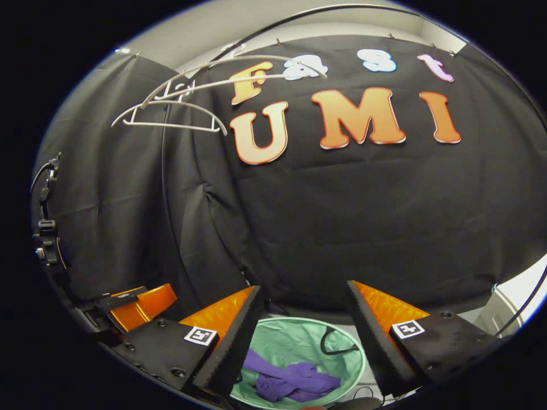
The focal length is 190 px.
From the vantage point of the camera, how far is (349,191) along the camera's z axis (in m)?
0.404

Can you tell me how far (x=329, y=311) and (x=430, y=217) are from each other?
0.443 meters

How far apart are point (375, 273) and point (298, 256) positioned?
226mm

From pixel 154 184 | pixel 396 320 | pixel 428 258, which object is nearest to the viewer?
pixel 396 320

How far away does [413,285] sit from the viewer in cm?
36.0

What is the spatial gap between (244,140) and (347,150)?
0.279 meters

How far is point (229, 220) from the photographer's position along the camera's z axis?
0.508 meters

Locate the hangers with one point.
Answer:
(176, 111)

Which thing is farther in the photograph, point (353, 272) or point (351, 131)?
point (353, 272)

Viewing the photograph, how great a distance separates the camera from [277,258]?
1.674 feet

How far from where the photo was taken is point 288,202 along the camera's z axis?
1.568 ft

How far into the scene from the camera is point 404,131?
308 millimetres

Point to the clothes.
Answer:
[293,381]

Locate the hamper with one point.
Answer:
(296, 341)

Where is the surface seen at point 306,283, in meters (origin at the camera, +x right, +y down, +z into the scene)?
(0.093, 0.271, 0.500)

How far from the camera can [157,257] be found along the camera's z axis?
0.454 m

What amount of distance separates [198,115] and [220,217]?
349 mm

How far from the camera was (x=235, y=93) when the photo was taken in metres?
0.459

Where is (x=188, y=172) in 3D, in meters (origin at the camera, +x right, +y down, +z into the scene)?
(-0.240, -0.102, 0.471)

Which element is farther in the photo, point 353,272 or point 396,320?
point 353,272
